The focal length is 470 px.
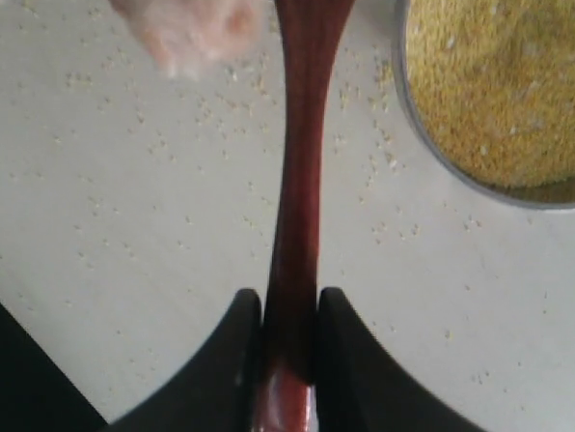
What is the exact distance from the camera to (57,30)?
9.71 inches

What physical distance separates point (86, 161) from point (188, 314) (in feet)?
0.352

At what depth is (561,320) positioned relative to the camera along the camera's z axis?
0.286 m

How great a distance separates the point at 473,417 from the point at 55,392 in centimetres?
26.5

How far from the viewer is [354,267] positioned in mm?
281

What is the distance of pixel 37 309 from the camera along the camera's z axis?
29.6 cm

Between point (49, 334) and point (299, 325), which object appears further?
point (49, 334)

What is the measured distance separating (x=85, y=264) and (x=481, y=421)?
26.4 cm

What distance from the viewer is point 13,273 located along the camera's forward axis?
289mm

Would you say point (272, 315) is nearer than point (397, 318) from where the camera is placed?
Yes

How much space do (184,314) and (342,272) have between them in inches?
3.92

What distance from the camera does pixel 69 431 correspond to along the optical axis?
1.047ft

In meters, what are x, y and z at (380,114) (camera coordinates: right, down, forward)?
(0.050, -0.055, 0.254)

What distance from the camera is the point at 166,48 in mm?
142

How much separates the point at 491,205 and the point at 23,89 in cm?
26.4

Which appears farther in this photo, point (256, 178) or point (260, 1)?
point (256, 178)

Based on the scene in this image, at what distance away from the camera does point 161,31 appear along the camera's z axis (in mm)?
138

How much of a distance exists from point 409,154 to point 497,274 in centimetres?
9.0

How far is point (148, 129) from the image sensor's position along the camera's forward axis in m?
0.261

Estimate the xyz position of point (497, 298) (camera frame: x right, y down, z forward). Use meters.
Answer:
(0.124, 0.048, 0.283)

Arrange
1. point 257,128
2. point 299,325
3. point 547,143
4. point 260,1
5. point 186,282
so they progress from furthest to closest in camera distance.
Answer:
point 186,282, point 257,128, point 547,143, point 260,1, point 299,325

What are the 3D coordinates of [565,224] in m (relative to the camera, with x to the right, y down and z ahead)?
(0.157, 0.005, 0.269)

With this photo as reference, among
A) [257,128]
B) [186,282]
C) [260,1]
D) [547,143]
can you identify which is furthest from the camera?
[186,282]
